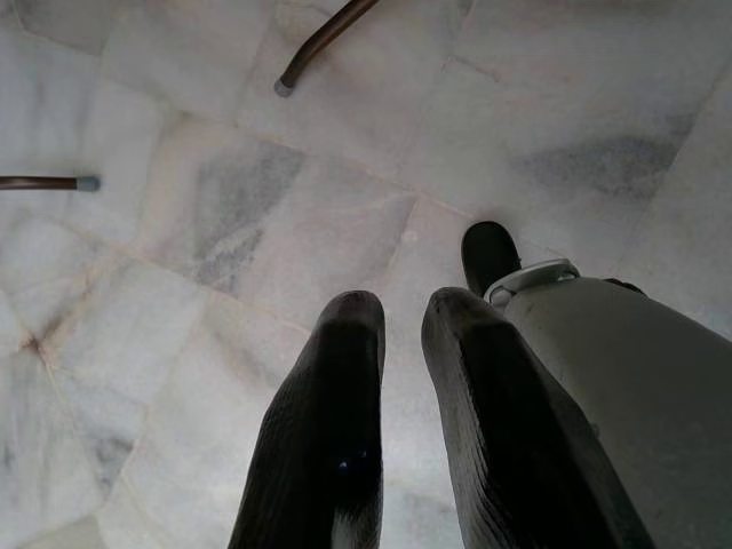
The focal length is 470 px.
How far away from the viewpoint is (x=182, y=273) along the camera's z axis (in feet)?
2.508

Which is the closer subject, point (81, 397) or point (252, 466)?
point (252, 466)

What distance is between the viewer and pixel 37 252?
0.841m

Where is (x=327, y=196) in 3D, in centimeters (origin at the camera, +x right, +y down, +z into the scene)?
(-6.5, -11.8, 70.1)

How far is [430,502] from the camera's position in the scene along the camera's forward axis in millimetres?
672

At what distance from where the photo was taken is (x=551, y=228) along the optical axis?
63.5 cm

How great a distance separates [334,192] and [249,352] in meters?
0.286

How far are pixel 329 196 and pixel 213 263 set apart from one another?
0.732 ft

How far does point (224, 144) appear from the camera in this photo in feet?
2.434

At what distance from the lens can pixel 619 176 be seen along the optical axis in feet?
2.026

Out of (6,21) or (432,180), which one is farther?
(6,21)

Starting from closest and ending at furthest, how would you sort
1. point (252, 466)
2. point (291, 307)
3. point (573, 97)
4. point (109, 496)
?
1. point (252, 466)
2. point (573, 97)
3. point (291, 307)
4. point (109, 496)

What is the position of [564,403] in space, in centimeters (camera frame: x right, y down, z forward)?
(2.8, 1.9, 6.8)

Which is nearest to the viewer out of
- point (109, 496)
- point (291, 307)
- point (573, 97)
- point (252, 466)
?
point (252, 466)

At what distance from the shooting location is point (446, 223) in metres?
0.663

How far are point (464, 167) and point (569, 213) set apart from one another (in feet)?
0.507

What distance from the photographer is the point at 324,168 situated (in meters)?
0.702

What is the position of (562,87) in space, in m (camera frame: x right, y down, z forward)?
(0.260, -0.255, 0.630)

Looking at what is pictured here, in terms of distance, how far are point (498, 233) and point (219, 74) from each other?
0.509 m

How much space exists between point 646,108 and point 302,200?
0.491 metres

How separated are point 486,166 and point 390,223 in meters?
0.157

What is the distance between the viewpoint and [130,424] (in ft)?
2.614

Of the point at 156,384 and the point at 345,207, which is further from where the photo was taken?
the point at 156,384
